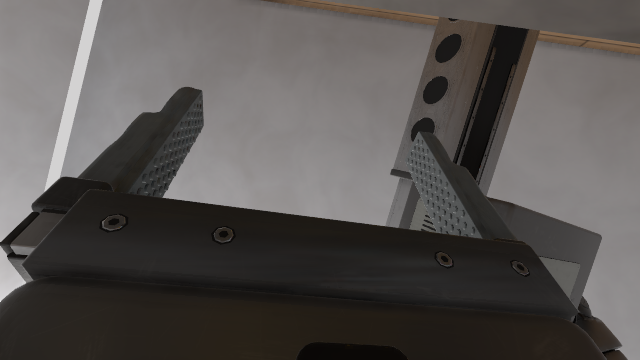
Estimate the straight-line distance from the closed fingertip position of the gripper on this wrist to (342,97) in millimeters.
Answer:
1644

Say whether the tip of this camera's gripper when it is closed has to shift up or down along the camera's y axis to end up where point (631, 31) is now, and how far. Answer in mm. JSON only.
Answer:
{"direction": "up", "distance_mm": 95}

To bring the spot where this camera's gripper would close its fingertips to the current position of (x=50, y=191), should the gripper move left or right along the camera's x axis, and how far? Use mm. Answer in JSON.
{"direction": "left", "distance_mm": 62}

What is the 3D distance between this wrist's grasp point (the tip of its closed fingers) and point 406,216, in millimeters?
401

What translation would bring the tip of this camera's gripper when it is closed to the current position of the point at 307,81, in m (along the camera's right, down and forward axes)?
(-0.075, -0.588, 1.628)

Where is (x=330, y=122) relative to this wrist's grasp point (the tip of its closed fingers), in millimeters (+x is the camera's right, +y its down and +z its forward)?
(67, -323, 1585)

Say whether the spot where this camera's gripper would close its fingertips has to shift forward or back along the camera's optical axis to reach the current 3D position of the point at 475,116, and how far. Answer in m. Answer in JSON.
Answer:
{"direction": "forward", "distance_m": 0.448}

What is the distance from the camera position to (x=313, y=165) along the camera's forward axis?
1.757 meters

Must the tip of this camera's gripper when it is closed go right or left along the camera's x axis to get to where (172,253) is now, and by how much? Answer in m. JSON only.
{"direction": "left", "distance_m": 0.024}

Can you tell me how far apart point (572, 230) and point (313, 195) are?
136.2 centimetres

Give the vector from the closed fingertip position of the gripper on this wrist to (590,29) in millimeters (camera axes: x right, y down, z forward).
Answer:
(237, -103, 96)

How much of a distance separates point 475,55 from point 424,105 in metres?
0.130

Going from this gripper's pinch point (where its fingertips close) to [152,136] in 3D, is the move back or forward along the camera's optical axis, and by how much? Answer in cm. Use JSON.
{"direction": "back", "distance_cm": 5.2}

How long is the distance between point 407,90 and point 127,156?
1.711m

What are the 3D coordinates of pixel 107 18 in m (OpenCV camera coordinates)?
(-1.644, -1.250, 2.202)

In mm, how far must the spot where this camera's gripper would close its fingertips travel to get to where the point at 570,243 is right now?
548

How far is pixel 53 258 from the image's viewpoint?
48 mm

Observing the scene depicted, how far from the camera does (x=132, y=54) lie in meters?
2.133

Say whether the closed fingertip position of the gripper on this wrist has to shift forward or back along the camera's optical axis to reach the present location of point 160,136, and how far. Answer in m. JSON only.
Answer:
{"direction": "back", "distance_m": 0.050}

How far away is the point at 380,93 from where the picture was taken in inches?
65.46
